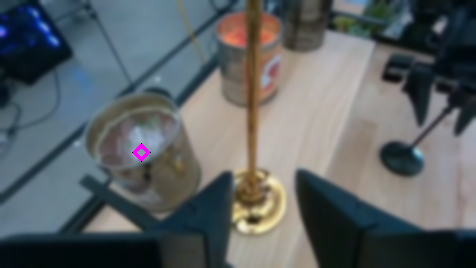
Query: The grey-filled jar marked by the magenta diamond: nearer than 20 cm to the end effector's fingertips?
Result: Yes.
